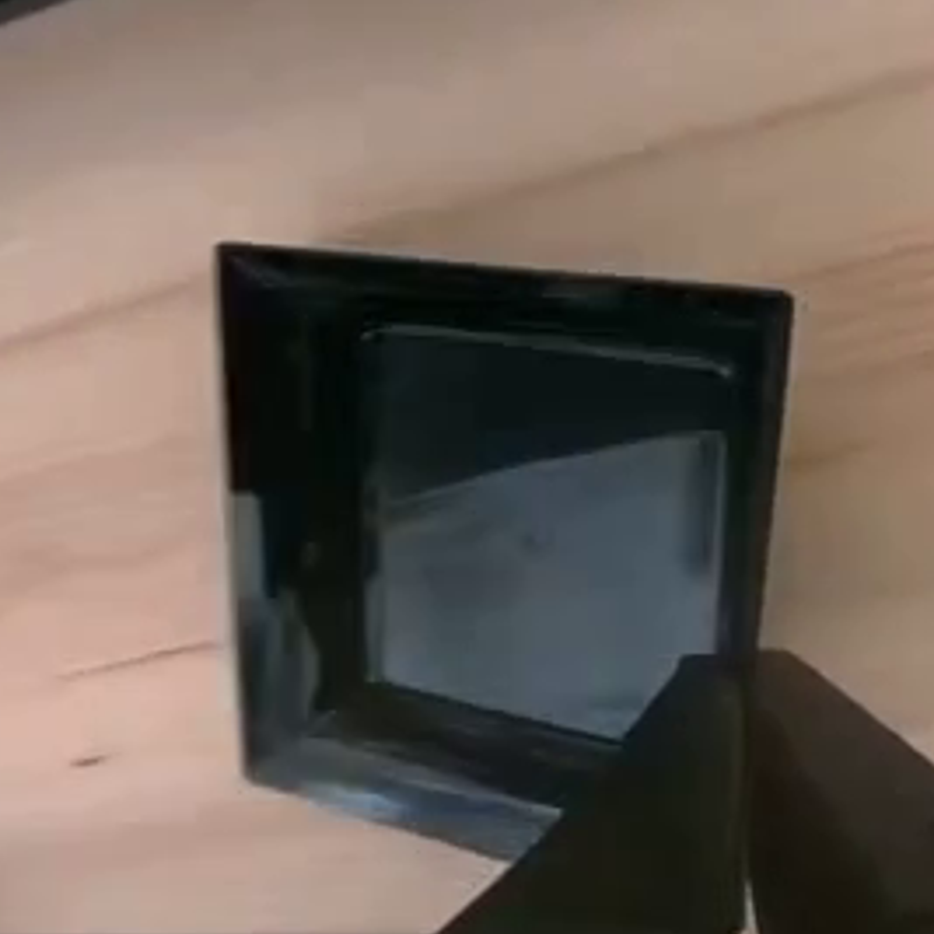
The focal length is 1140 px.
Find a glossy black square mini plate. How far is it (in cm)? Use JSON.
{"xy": [498, 425], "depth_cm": 12.5}
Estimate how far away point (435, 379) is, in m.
0.126
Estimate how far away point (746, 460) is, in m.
0.117
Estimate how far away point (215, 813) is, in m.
0.156
